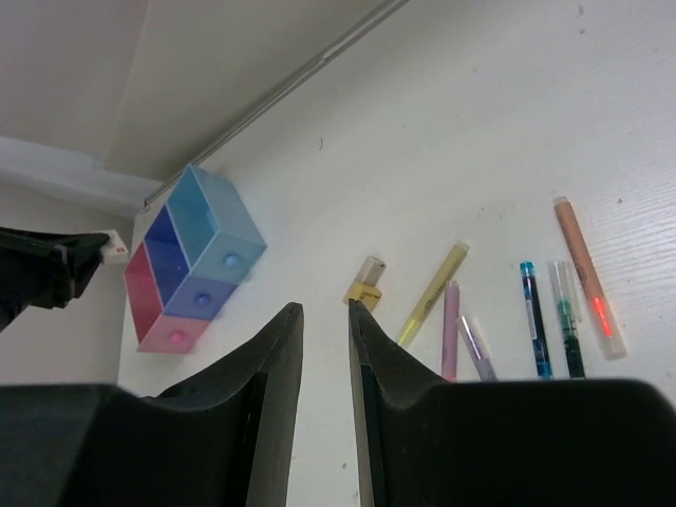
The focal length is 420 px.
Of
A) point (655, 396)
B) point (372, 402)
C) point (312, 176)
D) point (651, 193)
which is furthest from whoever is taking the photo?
point (312, 176)

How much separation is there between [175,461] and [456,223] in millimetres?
353

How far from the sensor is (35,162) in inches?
31.83

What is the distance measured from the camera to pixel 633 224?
28.5 centimetres

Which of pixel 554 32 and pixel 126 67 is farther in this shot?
pixel 126 67

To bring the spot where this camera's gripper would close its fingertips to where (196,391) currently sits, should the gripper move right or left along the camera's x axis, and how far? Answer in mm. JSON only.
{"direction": "left", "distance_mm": 20}

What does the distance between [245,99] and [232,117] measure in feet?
0.18

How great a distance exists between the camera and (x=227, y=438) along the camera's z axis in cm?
6.0

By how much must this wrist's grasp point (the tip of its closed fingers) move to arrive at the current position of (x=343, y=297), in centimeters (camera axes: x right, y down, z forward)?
(0.9, 2.2, 27.1)

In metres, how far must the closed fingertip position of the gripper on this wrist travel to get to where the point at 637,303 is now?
0.24

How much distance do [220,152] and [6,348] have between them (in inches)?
19.46

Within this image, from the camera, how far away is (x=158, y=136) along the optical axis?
0.76 m

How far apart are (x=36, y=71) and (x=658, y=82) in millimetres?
760

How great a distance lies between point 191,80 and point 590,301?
60.8 cm

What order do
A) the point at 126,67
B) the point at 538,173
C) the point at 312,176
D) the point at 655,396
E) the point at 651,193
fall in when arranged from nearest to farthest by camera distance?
the point at 655,396, the point at 651,193, the point at 538,173, the point at 312,176, the point at 126,67

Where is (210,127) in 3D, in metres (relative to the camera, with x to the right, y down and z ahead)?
(-0.232, -0.232, 0.745)

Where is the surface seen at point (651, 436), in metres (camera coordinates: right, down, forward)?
(0.023, 0.013, 0.030)

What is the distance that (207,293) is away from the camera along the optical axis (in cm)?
55.8

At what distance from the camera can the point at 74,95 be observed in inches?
26.16

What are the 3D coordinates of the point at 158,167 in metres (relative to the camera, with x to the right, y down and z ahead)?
(-0.372, -0.183, 0.853)

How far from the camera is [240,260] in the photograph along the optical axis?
54.5 centimetres

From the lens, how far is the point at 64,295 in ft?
1.49

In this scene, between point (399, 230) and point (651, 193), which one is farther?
point (399, 230)

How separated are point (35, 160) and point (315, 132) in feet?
2.03

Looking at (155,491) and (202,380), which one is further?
(202,380)

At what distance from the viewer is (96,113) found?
0.71 meters

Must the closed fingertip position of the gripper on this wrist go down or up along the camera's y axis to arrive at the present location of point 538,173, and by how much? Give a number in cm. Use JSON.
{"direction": "up", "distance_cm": 8.6}
